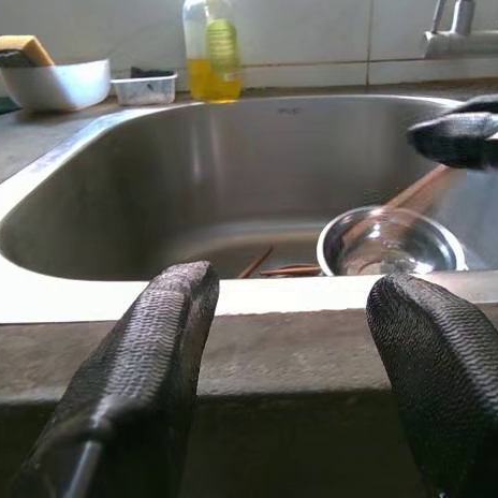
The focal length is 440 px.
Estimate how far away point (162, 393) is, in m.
0.061
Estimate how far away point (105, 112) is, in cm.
53.0
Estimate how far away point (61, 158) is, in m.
0.368
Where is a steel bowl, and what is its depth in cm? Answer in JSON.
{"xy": [369, 239], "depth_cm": 53.3}
